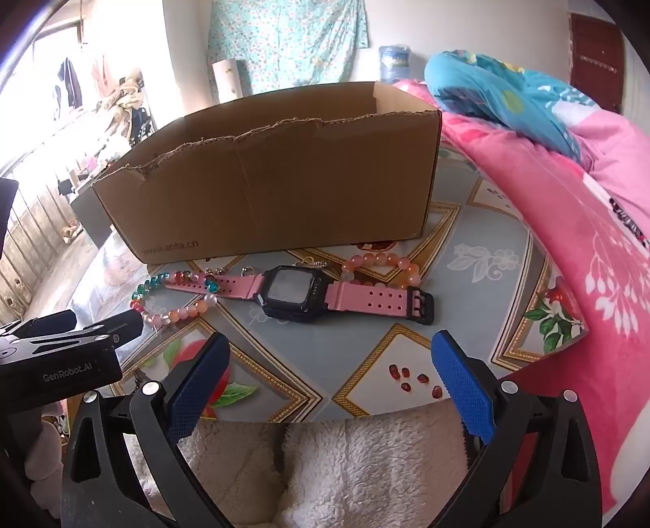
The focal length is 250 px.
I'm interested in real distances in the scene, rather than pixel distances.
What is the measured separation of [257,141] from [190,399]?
5.81 inches

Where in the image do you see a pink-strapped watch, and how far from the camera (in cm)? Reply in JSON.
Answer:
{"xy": [301, 295], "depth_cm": 17.0}

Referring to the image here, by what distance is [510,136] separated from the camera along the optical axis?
1.058 feet

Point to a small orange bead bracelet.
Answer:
[382,261]

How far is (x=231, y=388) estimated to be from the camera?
140 millimetres

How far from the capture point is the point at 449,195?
9.37 inches

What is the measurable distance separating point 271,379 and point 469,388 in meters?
0.118

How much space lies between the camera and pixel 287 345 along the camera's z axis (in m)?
0.161

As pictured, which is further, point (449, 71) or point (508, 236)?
point (449, 71)

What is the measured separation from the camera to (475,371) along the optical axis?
0.073 metres

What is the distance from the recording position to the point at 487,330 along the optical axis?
0.465 ft

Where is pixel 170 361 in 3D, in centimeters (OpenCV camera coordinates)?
(-12.3, 7.2, 15.3)

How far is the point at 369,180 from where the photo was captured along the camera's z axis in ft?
0.554

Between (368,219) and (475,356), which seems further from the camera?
(368,219)

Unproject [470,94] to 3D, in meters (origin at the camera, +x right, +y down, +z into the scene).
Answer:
(0.286, -0.358, 0.363)

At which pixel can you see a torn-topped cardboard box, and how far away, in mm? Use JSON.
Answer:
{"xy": [276, 191], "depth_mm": 172}

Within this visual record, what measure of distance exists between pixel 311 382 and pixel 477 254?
0.163 meters

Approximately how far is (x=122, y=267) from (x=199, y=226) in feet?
0.527

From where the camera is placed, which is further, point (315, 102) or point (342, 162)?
point (315, 102)

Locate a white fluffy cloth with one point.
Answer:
(345, 467)

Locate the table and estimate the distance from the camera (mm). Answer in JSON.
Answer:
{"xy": [337, 349], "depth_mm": 155}

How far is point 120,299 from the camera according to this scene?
0.654ft
